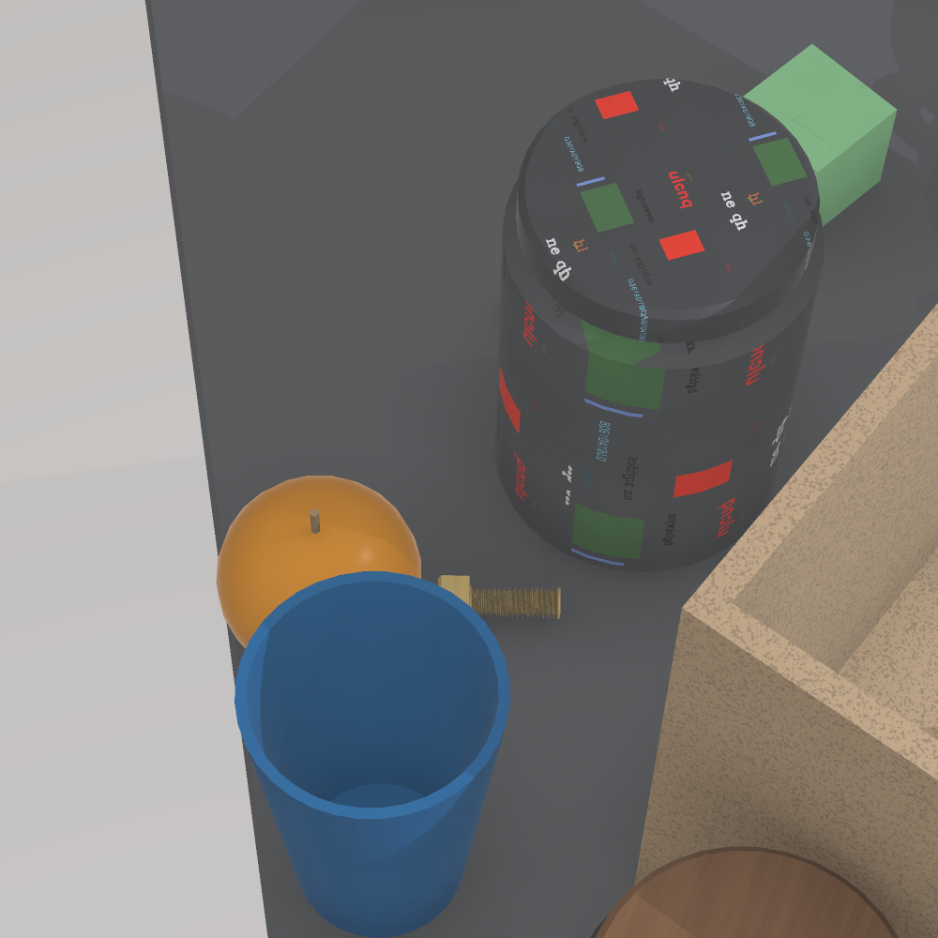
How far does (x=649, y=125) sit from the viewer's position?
0.720m

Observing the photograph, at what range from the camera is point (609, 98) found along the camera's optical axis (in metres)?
0.724

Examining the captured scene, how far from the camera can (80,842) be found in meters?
1.443

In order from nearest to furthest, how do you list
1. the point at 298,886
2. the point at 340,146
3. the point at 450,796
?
the point at 450,796, the point at 298,886, the point at 340,146

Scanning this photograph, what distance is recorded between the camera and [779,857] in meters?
0.641

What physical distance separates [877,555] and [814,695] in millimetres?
142

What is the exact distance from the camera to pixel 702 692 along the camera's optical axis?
631 mm

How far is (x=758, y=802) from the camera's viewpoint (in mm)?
655

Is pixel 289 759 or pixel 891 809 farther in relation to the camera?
pixel 289 759

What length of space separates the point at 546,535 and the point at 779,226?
143mm

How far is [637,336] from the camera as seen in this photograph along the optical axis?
0.697 m

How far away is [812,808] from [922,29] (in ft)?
1.238

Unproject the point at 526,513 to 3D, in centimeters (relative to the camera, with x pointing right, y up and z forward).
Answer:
(1.8, -1.4, 80.2)

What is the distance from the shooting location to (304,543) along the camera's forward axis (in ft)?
2.445

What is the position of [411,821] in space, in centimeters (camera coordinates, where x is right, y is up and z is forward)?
(-1.4, -8.8, 65.2)

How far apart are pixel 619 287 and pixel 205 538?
0.880 metres

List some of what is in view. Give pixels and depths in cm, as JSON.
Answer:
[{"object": "bolt", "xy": [503, 598], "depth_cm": 78.8}]
